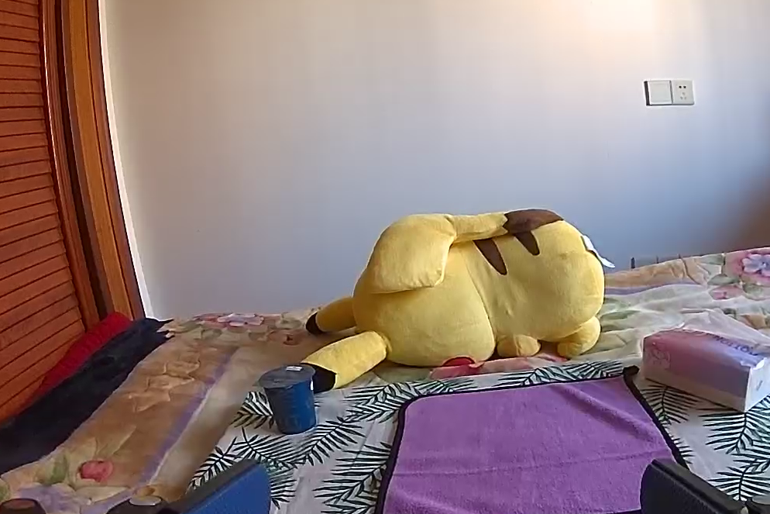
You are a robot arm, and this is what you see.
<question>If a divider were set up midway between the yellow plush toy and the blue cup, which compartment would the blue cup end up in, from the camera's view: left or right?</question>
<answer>Left</answer>
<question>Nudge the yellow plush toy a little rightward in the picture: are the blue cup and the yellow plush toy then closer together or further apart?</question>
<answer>Further apart</answer>
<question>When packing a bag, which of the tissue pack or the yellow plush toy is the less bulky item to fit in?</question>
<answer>The tissue pack</answer>
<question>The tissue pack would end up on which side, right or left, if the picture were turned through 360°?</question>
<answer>Right</answer>
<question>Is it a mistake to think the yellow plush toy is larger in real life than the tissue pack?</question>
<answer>No</answer>
